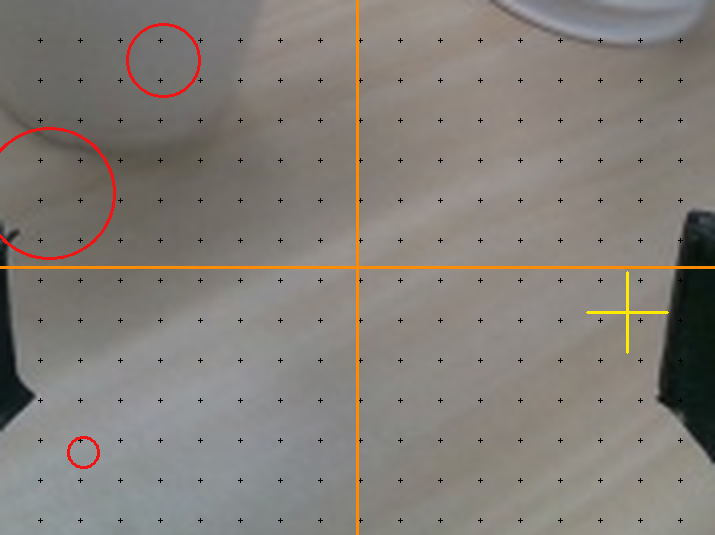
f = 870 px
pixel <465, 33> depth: 0.251 metres
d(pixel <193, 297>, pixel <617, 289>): 0.099 metres
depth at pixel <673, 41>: 0.272 metres
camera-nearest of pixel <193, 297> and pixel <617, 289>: Pixel <193, 297>
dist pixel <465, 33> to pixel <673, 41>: 0.068 metres
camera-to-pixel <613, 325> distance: 0.205 metres
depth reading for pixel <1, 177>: 0.186 metres
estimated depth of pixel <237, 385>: 0.173 metres
